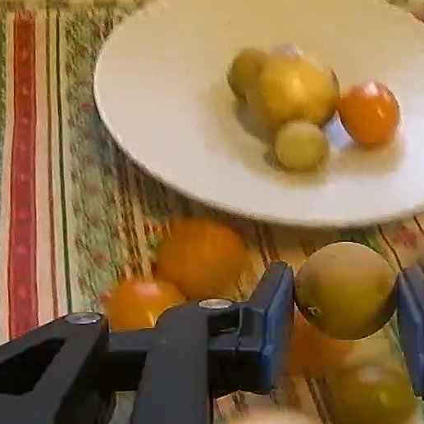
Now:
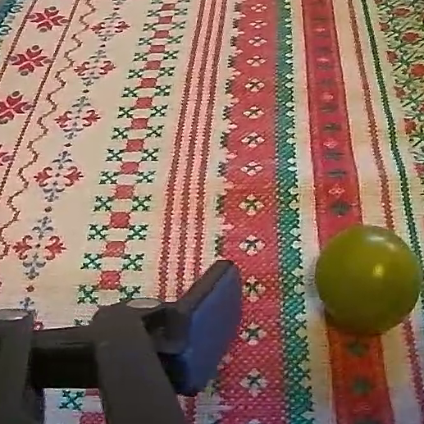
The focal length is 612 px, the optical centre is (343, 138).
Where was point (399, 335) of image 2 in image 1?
out of view
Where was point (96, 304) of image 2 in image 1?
out of view
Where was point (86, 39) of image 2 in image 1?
out of view
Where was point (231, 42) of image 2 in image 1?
out of view
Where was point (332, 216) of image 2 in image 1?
hidden
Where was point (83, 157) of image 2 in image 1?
out of view
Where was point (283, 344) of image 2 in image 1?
out of view
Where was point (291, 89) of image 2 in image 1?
out of view
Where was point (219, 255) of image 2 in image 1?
out of view
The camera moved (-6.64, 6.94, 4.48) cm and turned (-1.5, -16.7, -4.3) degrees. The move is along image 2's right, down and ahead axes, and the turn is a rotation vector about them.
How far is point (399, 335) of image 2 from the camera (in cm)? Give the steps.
Match in image 1: out of view, so can't triangulate
Depth ≈ 15.9 cm
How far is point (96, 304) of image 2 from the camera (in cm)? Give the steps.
Match in image 1: out of view, so can't triangulate
Depth ≈ 16.0 cm
